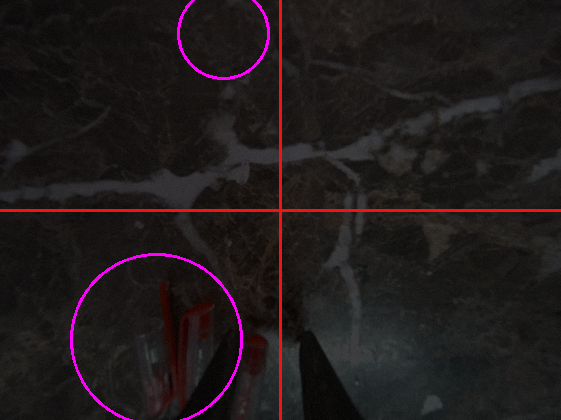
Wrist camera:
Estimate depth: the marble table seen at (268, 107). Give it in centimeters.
In this image, the depth of the marble table seen at (268, 107) is roughly 8.6 cm.
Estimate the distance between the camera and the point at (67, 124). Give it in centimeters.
The point at (67, 124) lies at roughly 8.1 cm from the camera.
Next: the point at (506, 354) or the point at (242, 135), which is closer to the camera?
Between the point at (506, 354) and the point at (242, 135), the one closer to the camera is the point at (242, 135).
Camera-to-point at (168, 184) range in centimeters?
The estimated depth of the point at (168, 184) from the camera is 8.7 cm.
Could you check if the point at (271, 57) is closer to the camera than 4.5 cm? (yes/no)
No.
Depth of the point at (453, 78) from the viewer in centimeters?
From where the picture was taken, the point at (453, 78) is about 9.0 cm away.
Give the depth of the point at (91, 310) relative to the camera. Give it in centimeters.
Looking through the camera, the point at (91, 310) is about 9.2 cm away.
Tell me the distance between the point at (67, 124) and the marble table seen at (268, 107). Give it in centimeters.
Straight-line distance, the point at (67, 124) to the marble table seen at (268, 107): 7.1 cm.
